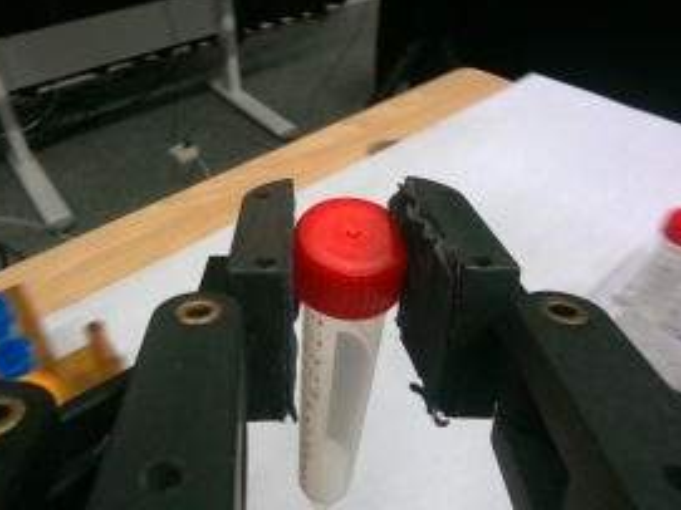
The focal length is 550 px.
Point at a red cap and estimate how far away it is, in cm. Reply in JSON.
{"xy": [350, 265], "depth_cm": 8.4}
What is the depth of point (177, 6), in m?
1.74
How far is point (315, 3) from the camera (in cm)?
260.1
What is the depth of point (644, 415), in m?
0.05
